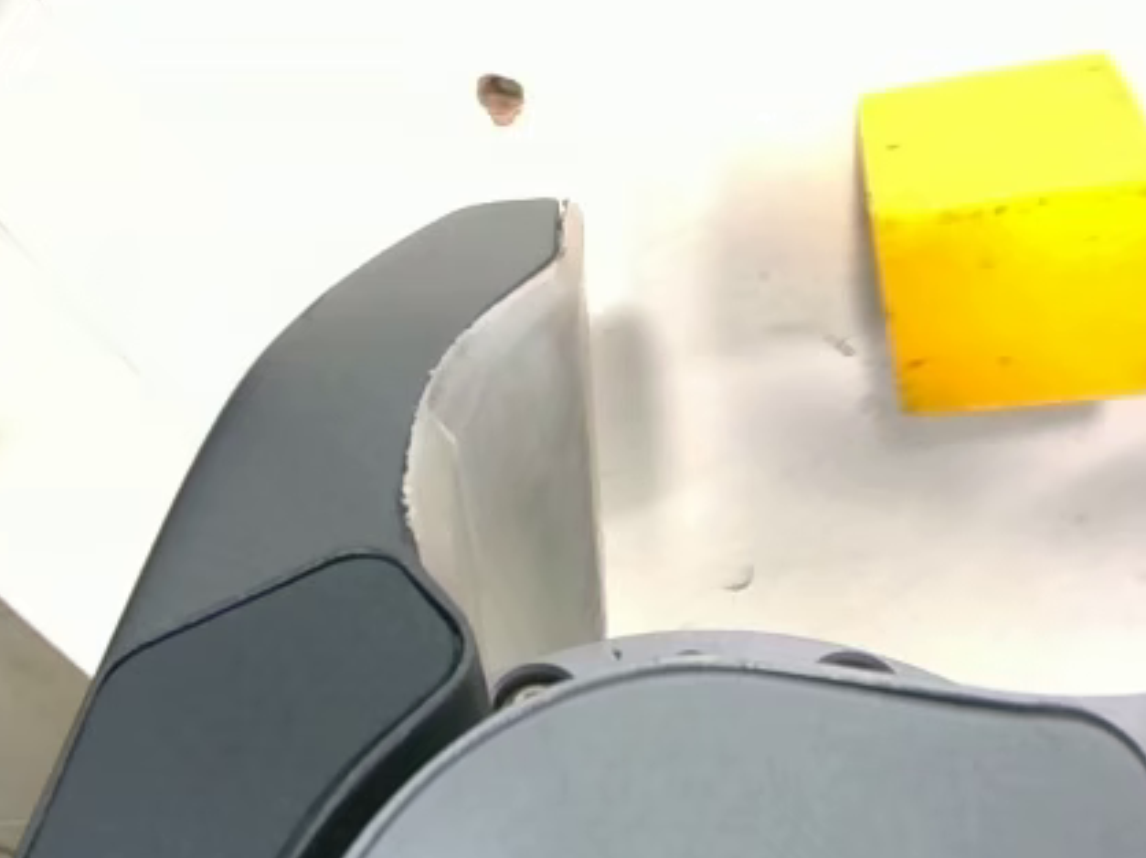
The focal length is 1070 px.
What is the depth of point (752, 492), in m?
0.250
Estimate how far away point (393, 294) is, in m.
0.098
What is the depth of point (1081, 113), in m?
0.163
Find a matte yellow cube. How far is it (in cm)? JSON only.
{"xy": [1023, 239], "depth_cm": 15.6}
